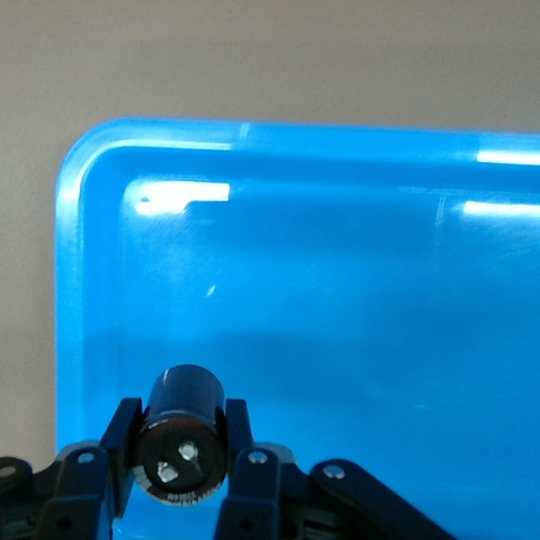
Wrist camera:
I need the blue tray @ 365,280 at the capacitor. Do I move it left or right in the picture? left
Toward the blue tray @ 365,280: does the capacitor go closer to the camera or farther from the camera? farther
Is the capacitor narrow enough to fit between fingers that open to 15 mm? no
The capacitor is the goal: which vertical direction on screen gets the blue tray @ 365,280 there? down
